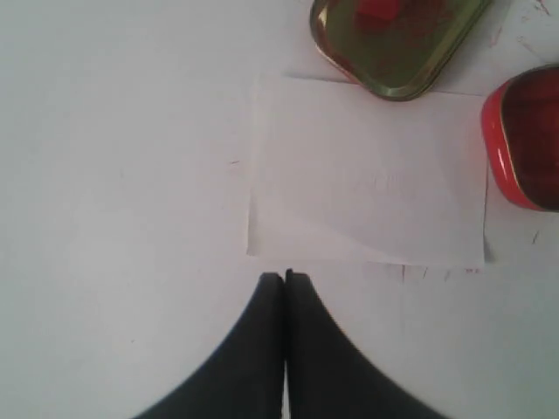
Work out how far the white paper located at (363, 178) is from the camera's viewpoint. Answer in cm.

25.6 cm.

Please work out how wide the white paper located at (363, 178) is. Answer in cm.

9.8 cm.

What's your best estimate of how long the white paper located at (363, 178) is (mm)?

139 mm.

